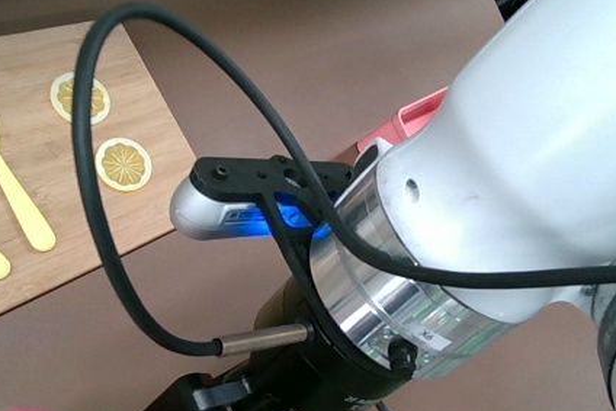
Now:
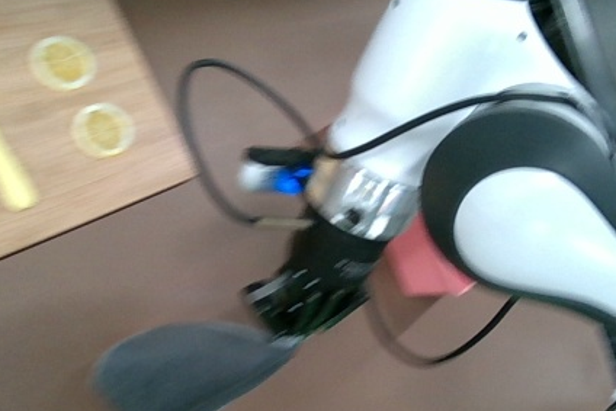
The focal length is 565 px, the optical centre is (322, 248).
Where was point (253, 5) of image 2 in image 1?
[270, 28]
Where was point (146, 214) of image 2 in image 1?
[171, 248]
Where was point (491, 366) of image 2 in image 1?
[536, 386]
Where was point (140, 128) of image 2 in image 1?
[160, 160]
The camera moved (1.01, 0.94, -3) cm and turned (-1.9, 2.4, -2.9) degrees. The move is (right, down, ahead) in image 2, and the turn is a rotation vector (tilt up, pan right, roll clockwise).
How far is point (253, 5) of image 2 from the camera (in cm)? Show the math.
Match in image 1: (270, 28)
Lens distortion: small
With the camera's turn undone = (270, 28) rotated by (1.9, -2.4, 2.9) degrees = (257, 2)
Shift in x = 257 - 253 = 4 px, too small to triangulate
Depth by eye: about 82.7 cm
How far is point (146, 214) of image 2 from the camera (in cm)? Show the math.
Match in image 1: (171, 248)
Lens distortion: small
With the camera's turn undone = (171, 248) rotated by (1.9, -2.4, 2.9) degrees = (146, 221)
Shift in y = 221 - 214 = 7 px, too small to triangulate
Depth by eye: about 64.9 cm
